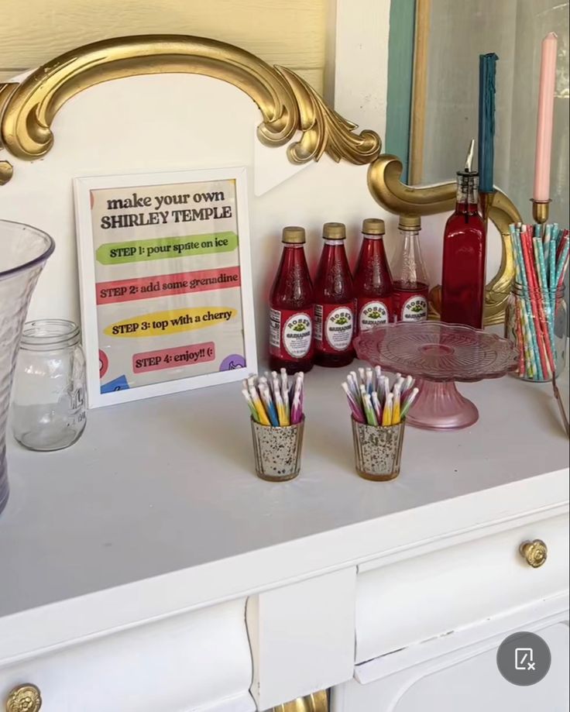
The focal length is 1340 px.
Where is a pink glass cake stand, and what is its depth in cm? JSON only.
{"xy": [439, 366], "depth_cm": 161.9}
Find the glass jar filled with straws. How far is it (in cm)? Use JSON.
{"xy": [378, 420], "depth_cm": 150.0}
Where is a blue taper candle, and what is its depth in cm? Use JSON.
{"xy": [485, 120], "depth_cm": 171.2}
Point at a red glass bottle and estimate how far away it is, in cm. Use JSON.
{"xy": [465, 257], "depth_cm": 179.5}
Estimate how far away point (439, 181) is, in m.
1.885
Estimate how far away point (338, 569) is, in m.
1.450
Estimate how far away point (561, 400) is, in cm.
170.6
